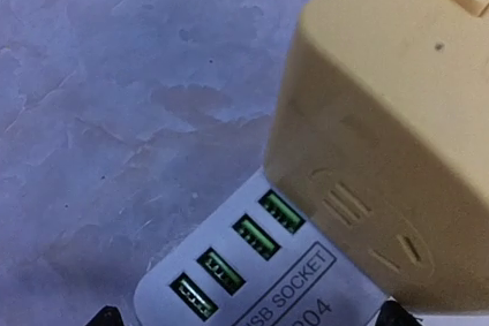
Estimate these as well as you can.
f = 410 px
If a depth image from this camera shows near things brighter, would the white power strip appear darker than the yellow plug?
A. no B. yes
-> B
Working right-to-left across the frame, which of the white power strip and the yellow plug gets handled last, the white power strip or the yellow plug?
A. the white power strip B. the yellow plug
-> A
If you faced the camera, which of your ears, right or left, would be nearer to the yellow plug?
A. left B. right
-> A
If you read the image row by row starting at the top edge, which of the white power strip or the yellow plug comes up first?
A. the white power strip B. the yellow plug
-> B
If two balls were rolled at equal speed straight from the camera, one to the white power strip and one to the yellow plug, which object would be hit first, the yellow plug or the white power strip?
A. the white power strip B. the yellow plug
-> B
